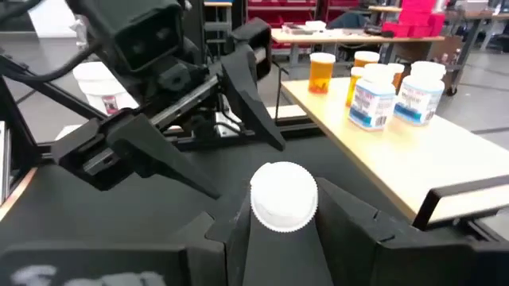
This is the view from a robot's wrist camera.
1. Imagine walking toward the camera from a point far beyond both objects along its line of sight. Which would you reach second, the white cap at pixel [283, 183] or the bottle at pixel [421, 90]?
the white cap
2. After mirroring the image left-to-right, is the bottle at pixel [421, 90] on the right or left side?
left
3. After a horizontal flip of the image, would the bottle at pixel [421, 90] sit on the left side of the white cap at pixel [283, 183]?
yes
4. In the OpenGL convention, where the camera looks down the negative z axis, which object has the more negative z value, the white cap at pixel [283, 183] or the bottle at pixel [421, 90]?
the bottle
